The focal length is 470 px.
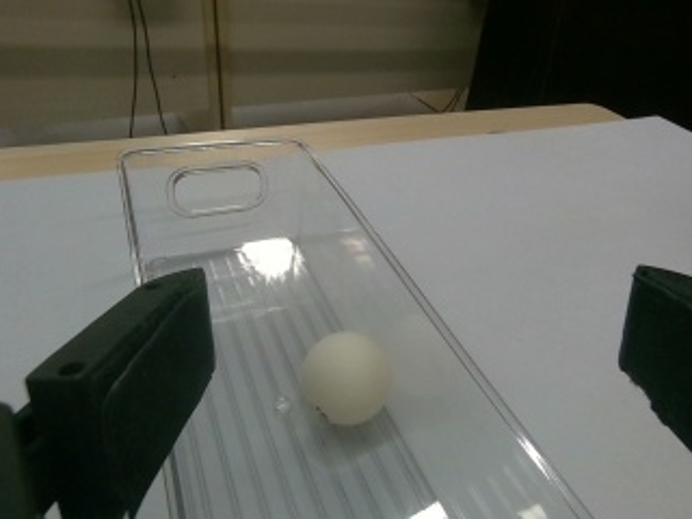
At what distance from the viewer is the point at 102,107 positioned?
1.373 metres

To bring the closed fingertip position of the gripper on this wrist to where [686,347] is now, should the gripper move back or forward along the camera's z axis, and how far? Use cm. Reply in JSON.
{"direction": "back", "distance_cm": 4.3}

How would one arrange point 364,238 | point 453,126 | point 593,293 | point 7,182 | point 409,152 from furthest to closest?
point 453,126
point 409,152
point 7,182
point 593,293
point 364,238

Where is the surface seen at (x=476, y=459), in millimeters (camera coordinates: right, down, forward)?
(61, 92, 213)

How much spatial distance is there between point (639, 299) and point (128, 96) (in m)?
1.543

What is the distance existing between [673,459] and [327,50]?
1.556 meters

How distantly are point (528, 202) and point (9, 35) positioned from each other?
1360 mm

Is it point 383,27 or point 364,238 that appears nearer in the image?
point 364,238

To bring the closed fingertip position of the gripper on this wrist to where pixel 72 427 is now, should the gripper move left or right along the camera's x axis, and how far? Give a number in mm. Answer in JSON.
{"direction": "left", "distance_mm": 49}

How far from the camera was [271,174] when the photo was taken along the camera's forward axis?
288 mm

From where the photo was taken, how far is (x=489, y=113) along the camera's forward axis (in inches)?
23.66

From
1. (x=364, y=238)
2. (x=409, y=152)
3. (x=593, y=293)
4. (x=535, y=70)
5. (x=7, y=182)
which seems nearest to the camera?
(x=364, y=238)

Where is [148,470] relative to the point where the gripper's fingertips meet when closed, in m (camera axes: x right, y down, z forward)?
(-0.044, 0.023, -0.043)

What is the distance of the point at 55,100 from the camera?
51.73 inches

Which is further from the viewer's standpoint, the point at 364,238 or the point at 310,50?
the point at 310,50

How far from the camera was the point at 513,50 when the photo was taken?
4.387ft

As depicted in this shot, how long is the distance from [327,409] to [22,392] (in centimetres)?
14.0

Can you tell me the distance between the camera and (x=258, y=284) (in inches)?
11.30

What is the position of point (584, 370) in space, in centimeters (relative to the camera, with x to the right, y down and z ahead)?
(13.6, 6.4, 26.0)

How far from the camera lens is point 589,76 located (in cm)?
122.5

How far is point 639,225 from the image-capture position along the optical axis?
0.387 metres

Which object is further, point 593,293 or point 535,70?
point 535,70

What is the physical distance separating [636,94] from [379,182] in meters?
1.036

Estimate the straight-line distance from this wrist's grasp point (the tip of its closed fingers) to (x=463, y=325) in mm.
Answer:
177

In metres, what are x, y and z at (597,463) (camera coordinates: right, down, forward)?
(0.120, 0.098, 0.216)

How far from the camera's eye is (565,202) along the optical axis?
0.406 metres

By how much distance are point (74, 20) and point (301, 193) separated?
4.185 ft
